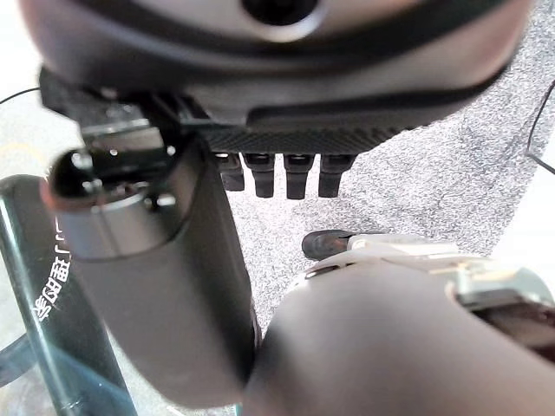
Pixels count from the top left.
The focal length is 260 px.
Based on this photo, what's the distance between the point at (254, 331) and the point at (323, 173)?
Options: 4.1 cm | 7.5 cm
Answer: 7.5 cm
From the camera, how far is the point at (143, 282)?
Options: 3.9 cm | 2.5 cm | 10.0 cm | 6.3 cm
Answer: 6.3 cm
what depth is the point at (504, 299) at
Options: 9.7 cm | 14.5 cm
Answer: 9.7 cm
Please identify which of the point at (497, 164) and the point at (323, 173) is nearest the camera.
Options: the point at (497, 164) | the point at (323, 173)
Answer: the point at (323, 173)
